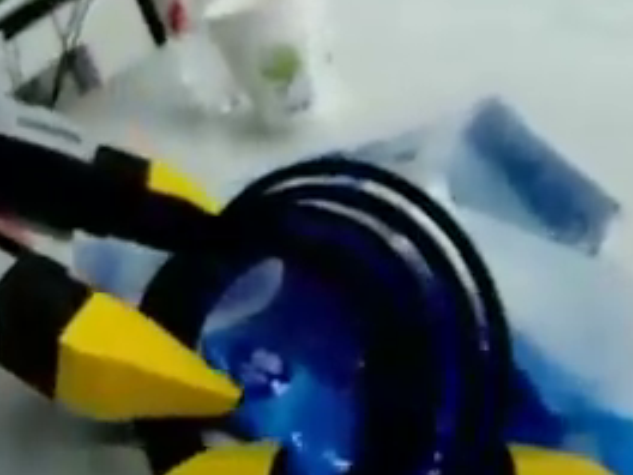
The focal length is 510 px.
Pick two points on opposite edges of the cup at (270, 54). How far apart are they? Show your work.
Real size ~ 5.8 cm
Edges: (227, 65), (330, 39)
Apparent size = sqrt((330 - 227)**2 + (65 - 39)**2) = 106 px
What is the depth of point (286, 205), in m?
0.135
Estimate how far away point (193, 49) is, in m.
0.301
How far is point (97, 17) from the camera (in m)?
1.508
